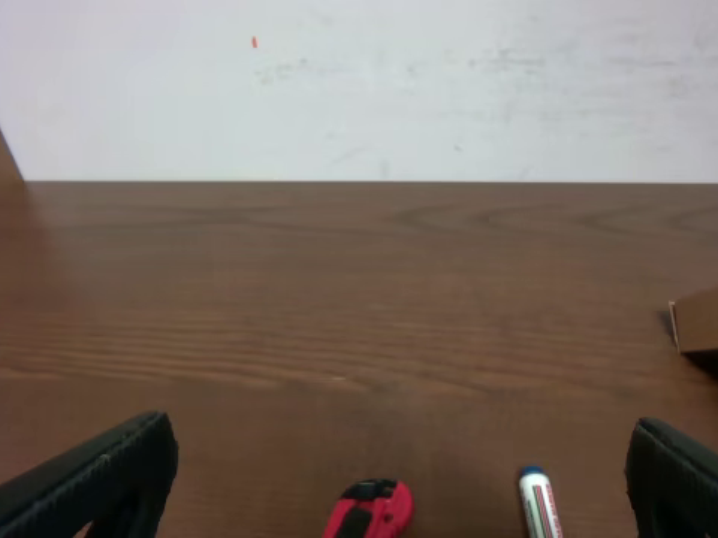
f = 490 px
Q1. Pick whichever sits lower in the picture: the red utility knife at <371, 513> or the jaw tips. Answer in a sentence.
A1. In the picture, the red utility knife at <371, 513> appears lower than the jaw tips.

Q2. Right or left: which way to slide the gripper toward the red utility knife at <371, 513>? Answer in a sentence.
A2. In this image, the red utility knife at <371, 513> sits on the gripper's left.

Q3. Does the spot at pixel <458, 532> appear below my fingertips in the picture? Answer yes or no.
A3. Yes.

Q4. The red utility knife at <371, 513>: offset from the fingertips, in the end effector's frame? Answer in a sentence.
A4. The fingertips will meet the red utility knife at <371, 513> after a gripper-frame move of 1.2 cm left, 14.2 cm down and 9.2 cm forward.

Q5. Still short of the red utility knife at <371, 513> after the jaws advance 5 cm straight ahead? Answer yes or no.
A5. yes

